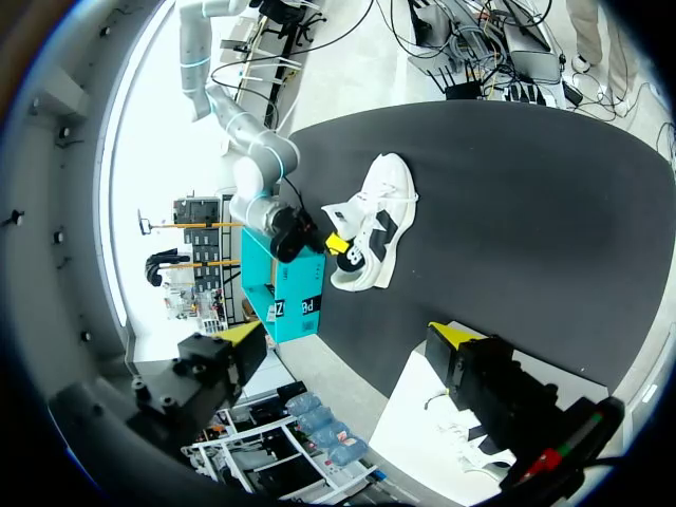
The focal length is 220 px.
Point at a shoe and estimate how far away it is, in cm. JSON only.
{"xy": [378, 213], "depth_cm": 40.7}
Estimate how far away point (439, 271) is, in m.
0.381
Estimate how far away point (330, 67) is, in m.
1.835
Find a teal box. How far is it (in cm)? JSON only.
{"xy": [294, 298], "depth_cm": 62.2}
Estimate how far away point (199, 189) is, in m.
2.566
